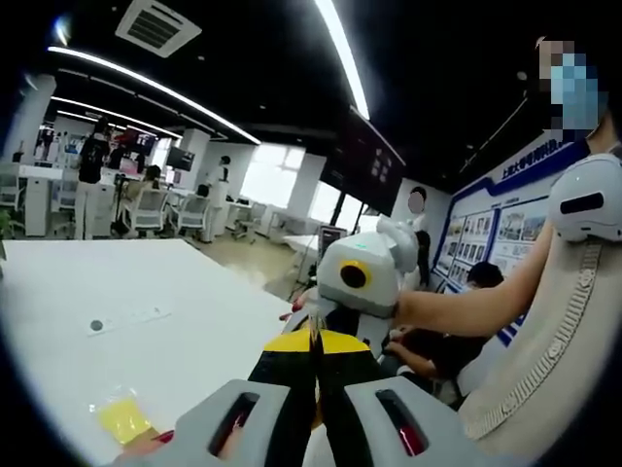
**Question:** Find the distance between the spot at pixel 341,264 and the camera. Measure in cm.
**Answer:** Somewhere near 16.5 centimeters.

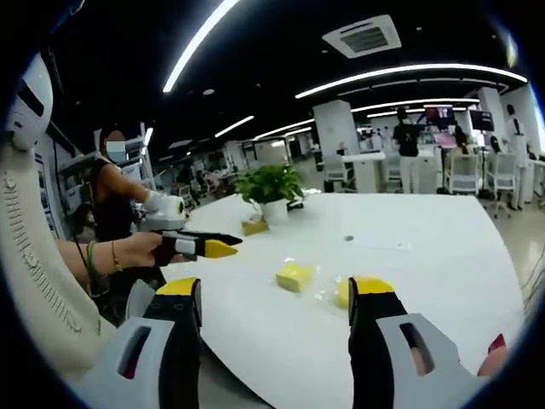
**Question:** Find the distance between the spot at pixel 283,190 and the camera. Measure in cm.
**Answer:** Somewhere near 91.1 centimeters.

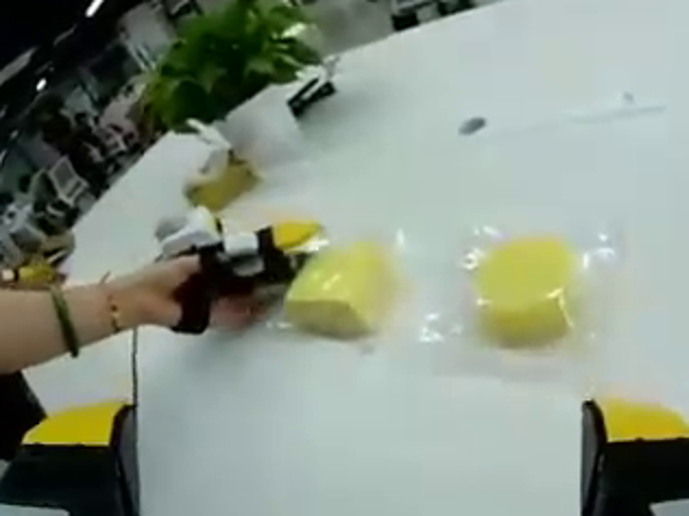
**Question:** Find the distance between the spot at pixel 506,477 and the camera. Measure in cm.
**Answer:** Somewhere near 25.2 centimeters.

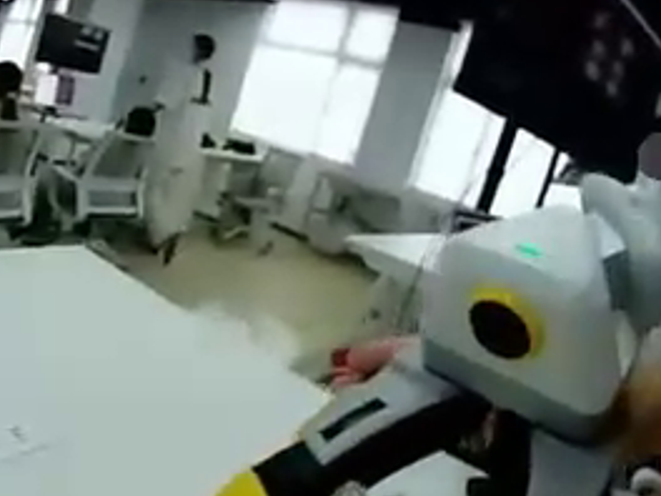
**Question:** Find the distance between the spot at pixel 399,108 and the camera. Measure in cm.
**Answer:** Somewhere near 515.9 centimeters.

